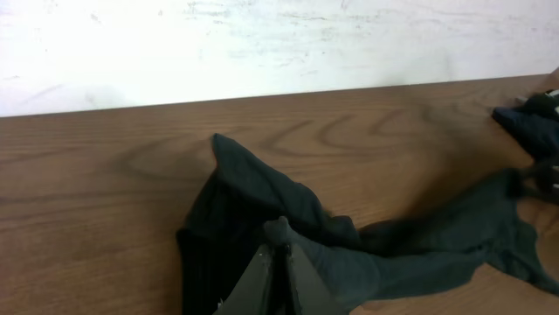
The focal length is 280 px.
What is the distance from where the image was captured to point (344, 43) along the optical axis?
18.10 inches

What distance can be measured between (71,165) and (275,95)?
31.3 cm

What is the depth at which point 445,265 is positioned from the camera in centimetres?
35.4

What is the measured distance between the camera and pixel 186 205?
0.344 meters

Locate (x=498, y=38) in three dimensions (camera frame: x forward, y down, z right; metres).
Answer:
(0.597, -0.253, 0.460)

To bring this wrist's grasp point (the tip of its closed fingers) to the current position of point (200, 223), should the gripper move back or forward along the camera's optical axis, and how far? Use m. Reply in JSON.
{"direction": "forward", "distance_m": 0.233}

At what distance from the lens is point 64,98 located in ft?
1.205

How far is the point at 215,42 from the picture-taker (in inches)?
14.92

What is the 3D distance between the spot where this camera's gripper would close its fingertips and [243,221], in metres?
0.256

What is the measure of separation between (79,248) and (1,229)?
0.255 ft

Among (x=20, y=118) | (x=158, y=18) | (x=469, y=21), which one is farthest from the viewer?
(x=469, y=21)

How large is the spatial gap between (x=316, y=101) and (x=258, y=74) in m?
0.120

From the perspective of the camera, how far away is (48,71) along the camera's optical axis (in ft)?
1.094

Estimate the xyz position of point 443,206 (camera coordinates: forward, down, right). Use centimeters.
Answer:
(41.8, 7.1, 23.9)

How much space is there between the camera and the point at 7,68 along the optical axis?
31.6 cm

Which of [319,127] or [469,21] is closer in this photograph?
[319,127]

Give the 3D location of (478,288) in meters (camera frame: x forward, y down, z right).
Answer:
(0.366, 0.170, 0.256)

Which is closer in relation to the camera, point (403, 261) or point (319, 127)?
point (403, 261)

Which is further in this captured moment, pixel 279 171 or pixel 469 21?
pixel 469 21

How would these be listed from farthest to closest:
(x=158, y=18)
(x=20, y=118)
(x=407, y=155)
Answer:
(x=407, y=155)
(x=20, y=118)
(x=158, y=18)

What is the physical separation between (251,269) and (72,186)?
1.137 feet

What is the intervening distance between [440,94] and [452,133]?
0.382ft

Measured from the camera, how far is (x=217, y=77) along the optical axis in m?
0.426

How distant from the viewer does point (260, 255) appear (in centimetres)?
8.1

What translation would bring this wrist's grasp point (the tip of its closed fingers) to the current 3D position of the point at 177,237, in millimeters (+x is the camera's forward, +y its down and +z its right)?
(223, 55, -116)

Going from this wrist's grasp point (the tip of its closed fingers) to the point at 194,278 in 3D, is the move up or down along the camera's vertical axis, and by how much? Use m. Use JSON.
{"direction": "down", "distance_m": 0.092}
